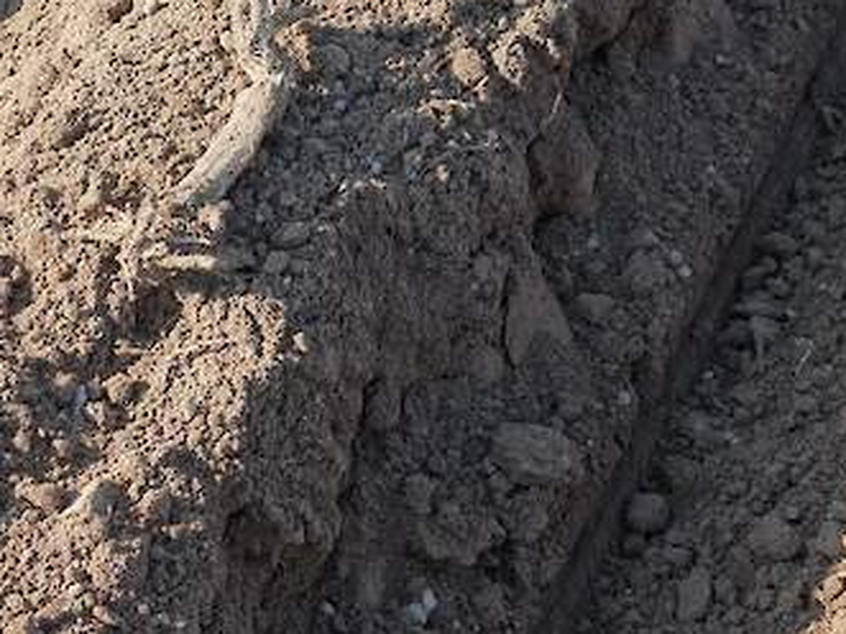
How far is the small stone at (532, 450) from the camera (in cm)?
403.1
